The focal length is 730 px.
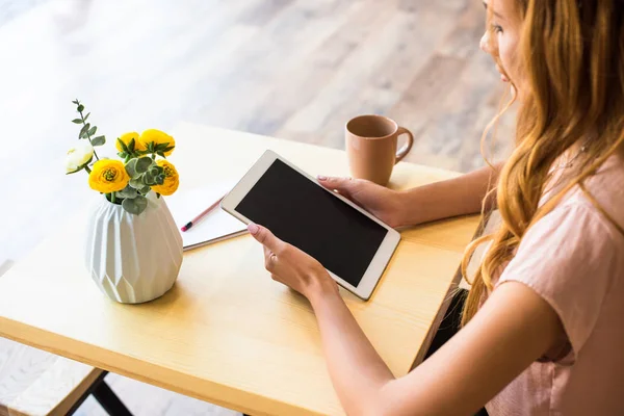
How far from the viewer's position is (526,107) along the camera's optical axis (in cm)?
86

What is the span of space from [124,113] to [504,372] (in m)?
2.24

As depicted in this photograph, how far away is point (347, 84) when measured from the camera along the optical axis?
9.30ft

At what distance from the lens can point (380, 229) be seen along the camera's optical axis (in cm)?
109

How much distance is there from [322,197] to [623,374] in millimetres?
478

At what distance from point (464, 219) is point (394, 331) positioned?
28 centimetres

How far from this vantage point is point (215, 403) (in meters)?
0.88

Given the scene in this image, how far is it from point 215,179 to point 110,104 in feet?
5.57

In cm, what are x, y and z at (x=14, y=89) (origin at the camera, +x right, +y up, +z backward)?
(-120, 47, -293)

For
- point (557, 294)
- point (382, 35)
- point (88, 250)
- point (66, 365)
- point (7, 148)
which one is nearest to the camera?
point (557, 294)

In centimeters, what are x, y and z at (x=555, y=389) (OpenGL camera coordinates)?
(28, -21, -85)

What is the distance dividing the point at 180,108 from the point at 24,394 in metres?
1.79

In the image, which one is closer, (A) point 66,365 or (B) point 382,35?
(A) point 66,365

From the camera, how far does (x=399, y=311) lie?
96 centimetres

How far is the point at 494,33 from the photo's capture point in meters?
0.88

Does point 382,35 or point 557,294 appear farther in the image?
point 382,35

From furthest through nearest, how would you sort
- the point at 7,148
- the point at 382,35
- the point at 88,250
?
the point at 382,35 > the point at 7,148 > the point at 88,250

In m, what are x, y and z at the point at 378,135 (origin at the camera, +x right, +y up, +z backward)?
(0.11, 0.12, -1.21)

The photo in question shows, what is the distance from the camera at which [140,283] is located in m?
0.96

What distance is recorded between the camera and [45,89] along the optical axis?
2914 millimetres

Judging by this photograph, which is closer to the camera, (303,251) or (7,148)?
(303,251)

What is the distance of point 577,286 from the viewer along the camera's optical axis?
72cm

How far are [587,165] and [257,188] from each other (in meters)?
0.45
